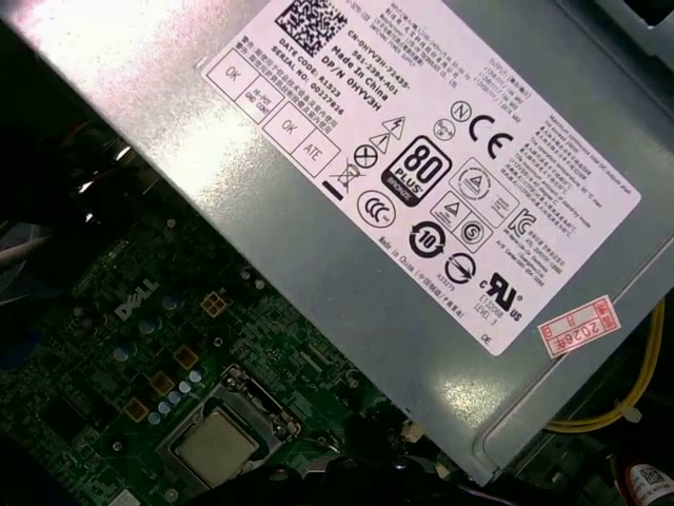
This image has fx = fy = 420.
nearest to cam (the point at 440,399|the point at 225,294) - the point at 440,399
nearest to cam (the point at 425,361|the point at 193,438) - the point at 425,361
the point at 226,164 camera range - 8cm
depth of the point at 262,123 - 8cm
range the point at 225,294 to the point at 440,399 - 16cm
camera range to the point at 642,136 - 8cm
d(the point at 262,123, the point at 425,361) - 5cm
